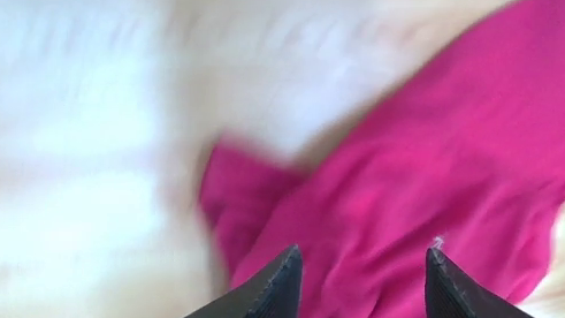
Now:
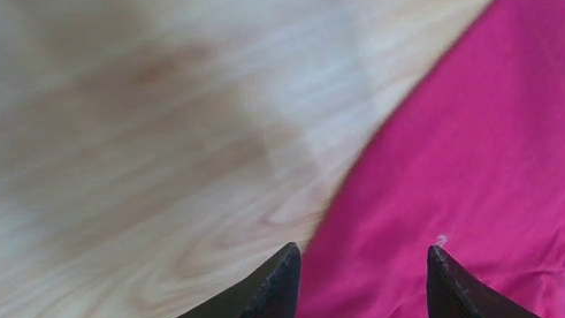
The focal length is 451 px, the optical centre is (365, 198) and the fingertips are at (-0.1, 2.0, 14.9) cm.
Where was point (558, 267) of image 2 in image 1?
[546, 205]
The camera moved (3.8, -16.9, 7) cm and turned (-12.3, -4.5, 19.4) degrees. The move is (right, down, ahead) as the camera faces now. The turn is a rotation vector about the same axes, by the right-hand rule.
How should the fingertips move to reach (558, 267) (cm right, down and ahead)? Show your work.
Same point in image 1: (546, 205)
Lens distortion: small
Corrected for the turn = (546, 205) rotated by (12.3, 4.5, -19.4) degrees = (570, 35)
Disparity in y = 35 - 267 = -232 px
Pixels from centre = 35 - 198 = -163 px
Depth = (focal length * move down - pixels from centre * move ahead) / disparity = (451 * (-16.9) - (-163) * 7) / (-232) = (-7621.9 - (-1141)) / (-232) = -6480.9 / (-232) = 27.9 cm
Right of the camera = (x - centre x) * depth / focal length = (558 - 365) * 27.9 / 451 = 11.9 cm
Down from the camera = (y - centre y) * depth / focal length = (267 - 198) * 27.9 / 451 = 4.3 cm
From the fingertips = (right, down, depth) - fingertips = (11.9, 4.3, 27.9) - (-0.1, 2.0, 14.9) = (12.0, 2.3, 13.0) cm
Between the fingers? no
